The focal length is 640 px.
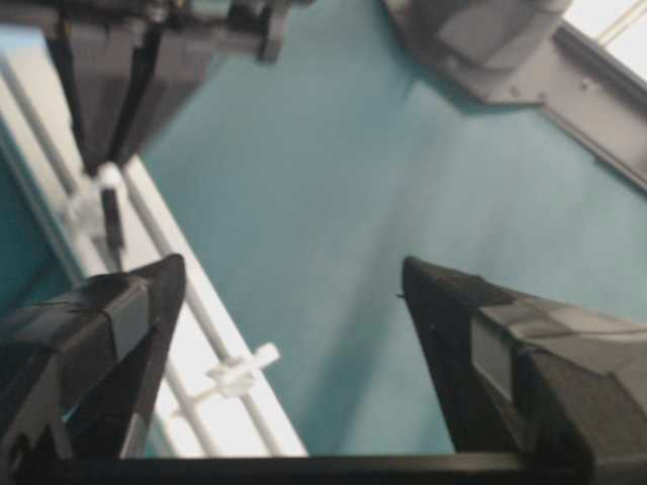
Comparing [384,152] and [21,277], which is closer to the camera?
[21,277]

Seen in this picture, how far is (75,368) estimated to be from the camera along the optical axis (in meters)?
0.096

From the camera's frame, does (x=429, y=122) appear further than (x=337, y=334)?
Yes

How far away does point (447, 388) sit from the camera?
0.468 ft

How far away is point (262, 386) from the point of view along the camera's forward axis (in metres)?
0.322

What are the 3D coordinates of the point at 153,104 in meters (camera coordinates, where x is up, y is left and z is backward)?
(0.051, 0.061, -0.247)

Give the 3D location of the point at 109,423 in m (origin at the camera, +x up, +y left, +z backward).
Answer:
(-0.037, 0.040, -0.129)

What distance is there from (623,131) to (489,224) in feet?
0.797

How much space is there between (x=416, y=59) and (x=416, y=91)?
0.119 ft

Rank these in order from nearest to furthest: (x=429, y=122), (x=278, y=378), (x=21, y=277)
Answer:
1. (x=21, y=277)
2. (x=278, y=378)
3. (x=429, y=122)

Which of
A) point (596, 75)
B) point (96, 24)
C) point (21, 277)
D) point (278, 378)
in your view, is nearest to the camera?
point (96, 24)

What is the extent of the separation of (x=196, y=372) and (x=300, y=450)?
0.211 ft

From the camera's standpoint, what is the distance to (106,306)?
112 mm

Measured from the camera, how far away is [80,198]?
30.5 cm

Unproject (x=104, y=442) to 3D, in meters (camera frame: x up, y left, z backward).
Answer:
(-0.040, 0.040, -0.125)

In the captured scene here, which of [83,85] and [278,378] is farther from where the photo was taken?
[278,378]

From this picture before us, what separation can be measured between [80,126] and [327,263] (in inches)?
7.74

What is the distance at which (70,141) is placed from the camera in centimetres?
34.0

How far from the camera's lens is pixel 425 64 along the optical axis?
1.791ft

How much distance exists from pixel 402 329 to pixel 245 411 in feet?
0.450

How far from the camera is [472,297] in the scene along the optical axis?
121 millimetres

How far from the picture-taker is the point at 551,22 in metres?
0.545

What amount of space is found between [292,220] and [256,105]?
89 mm
